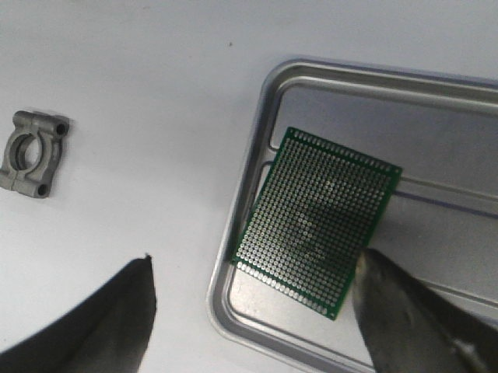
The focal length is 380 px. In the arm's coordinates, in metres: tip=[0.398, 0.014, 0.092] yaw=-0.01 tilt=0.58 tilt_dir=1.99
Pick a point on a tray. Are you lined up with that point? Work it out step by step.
Tray: pixel (431, 126)
Where the gripper would land: (299, 264)
Error right in the picture ≈ 0.066 m
Error up in the picture ≈ 0.065 m
Picture right, in the arm's axes = (cos(yaw), sin(yaw)) = (cos(-0.01), sin(-0.01)) = (1.000, -0.010)
Picture up, in the arm's axes = (-sin(yaw), cos(yaw)) = (0.010, 1.000)
Move = error right · picture right + error up · picture up = 0.066 · (1.000, -0.010) + 0.065 · (0.010, 1.000) = (0.067, 0.064) m
New position = tip + move = (0.398, 0.014) + (0.067, 0.064) = (0.465, 0.078) m
Length of the move = √(0.067² + 0.064²) = 0.093 m
Lined up (within 0.02 m)? 0.093 ≥ 0.02, so no
